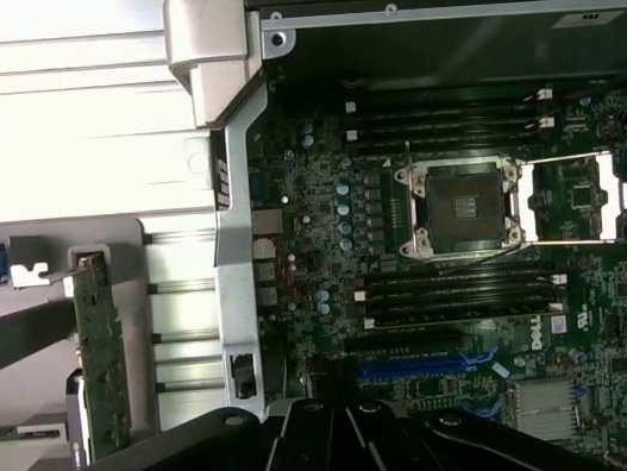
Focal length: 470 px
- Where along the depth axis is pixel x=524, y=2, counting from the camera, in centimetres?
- 20cm
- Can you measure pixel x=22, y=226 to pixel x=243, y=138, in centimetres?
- 25cm
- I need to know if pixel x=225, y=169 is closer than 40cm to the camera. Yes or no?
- Yes
